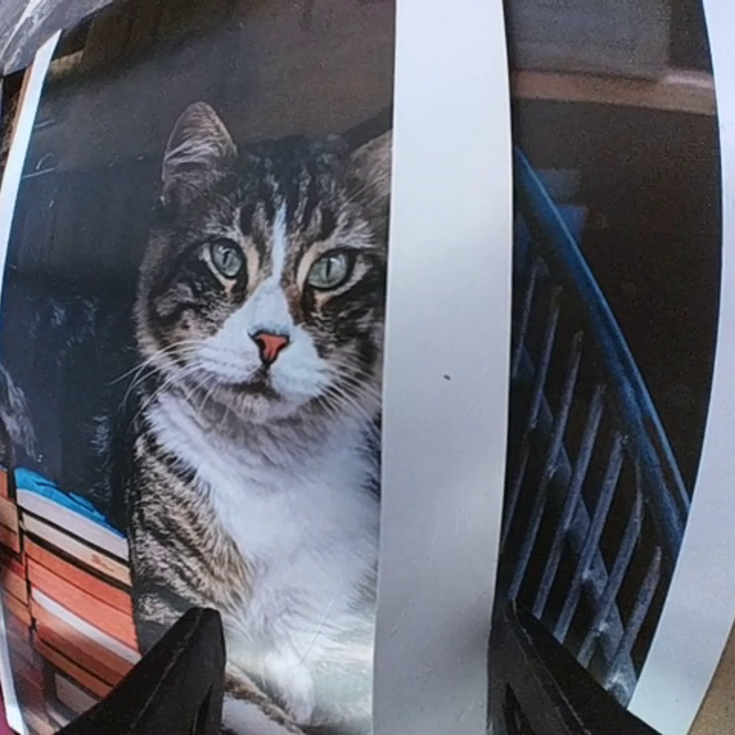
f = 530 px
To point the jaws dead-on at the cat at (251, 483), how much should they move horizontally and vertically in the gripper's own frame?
The offset is 2.8 centimeters to the left and 0.1 centimeters up.
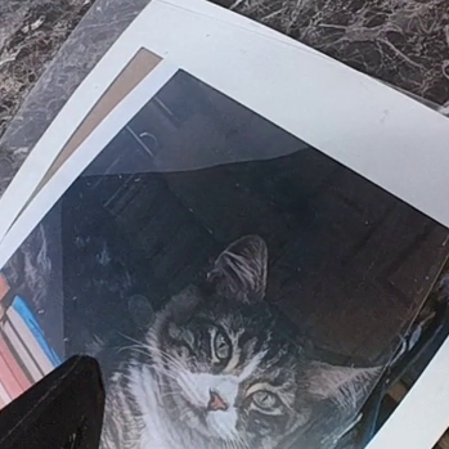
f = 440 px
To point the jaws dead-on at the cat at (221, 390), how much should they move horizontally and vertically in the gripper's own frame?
The offset is 3.1 centimeters to the left and 9.8 centimeters down.
